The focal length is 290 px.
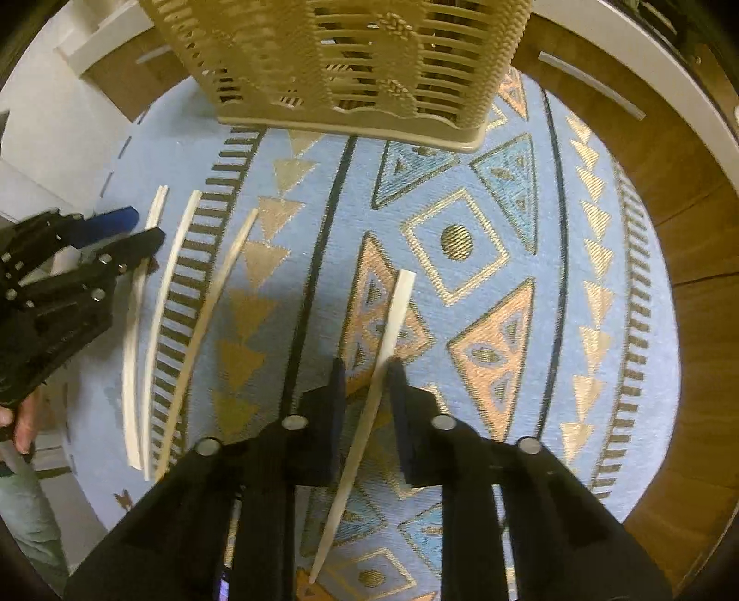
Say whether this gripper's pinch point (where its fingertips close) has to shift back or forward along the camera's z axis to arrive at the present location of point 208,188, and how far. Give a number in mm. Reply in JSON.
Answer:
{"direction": "forward", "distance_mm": 21}

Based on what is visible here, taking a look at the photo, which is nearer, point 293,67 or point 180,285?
point 293,67

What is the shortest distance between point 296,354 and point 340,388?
0.135 ft

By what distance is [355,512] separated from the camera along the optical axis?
0.12m

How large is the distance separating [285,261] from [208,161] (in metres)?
0.10

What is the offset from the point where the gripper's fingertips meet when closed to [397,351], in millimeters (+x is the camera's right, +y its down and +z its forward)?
(12, -13, 2)

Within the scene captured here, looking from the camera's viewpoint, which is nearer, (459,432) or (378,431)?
(459,432)

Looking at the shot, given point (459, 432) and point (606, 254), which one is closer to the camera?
point (459, 432)

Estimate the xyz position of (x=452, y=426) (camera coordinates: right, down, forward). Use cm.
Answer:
(2.5, 3.8, 7.8)

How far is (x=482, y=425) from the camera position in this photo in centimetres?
12.4

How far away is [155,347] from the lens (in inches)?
5.38

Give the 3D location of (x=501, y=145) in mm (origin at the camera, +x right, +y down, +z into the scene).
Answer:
(83, -97, 144)

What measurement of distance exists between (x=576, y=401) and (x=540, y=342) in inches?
1.80

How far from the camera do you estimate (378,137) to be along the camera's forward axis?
0.479 ft

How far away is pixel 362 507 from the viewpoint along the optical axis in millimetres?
120

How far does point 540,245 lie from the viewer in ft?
0.44

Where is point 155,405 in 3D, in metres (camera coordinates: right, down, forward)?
(-0.133, 0.065, 0.132)

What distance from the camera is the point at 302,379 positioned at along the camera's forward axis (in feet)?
0.43

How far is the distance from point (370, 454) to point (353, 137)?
0.567 ft

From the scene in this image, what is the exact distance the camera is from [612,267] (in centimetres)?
13.1

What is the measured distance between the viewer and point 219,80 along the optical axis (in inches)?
4.49

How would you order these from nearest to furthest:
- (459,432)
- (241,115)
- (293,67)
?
(459,432) → (293,67) → (241,115)

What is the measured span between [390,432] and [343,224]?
0.10 m

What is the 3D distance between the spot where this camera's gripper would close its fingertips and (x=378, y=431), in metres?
0.03

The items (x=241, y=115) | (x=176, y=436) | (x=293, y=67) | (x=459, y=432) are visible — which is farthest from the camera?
(x=241, y=115)

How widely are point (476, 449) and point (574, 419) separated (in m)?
0.11

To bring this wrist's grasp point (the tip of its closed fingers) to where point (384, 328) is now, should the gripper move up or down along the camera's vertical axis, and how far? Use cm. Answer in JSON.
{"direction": "up", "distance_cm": 2.4}
